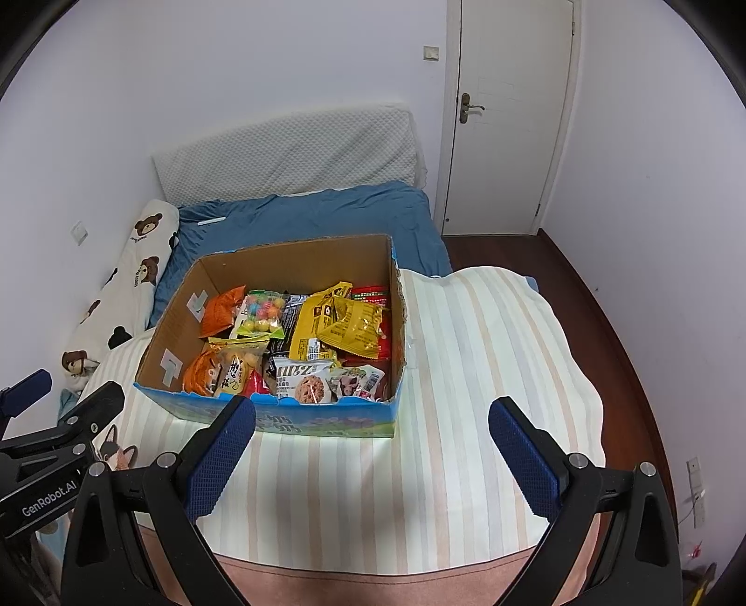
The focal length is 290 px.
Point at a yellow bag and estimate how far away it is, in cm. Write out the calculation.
Pixel: (353, 333)
Endpoints: (345, 351), (362, 300)
Size in pixels = √((362 − 345)² + (351 − 300)²) = 54 px
Physical size ≈ 6.9 cm
Depth = focal length × physical size / size in pixels = 290 × 6.9 / 54 = 37.1 cm
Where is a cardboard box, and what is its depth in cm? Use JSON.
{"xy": [309, 266], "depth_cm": 43.1}
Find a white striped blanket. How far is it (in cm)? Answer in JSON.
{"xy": [431, 497], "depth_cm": 25.8}
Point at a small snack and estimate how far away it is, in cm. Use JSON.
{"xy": [304, 382], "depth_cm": 33.1}
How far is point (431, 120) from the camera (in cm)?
129.1
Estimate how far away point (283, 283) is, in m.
0.454
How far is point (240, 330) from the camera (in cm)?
37.9
